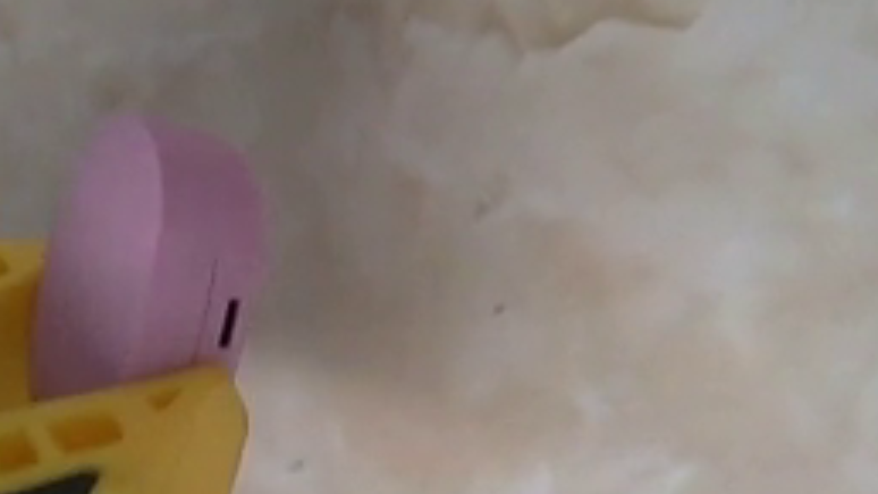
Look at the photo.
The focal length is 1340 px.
[request] Tell me the width of the pink oval charging case in the real world. Give it in m. Answer in a sentence.
[reply] A gripper closing on the pink oval charging case needs an opening of about 0.037 metres.
[request] Could you estimate how far the pink oval charging case is from the camera (m)? Answer in a sentence.
[reply] The pink oval charging case has a depth from the camera of 0.212 metres.
